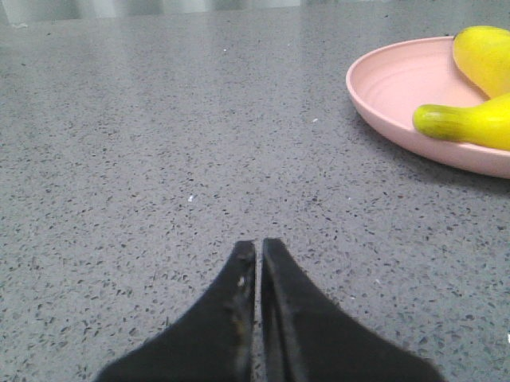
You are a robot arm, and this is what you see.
Q: Coming at the banana at (480, 48) from the side nearest the gripper: is that from the right or left in the image? Answer in JSON.
A: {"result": "left"}
Q: If the banana at (480, 48) had to be moved to sit on the centre marker, should it go right or left? Answer in JSON.
A: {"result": "left"}
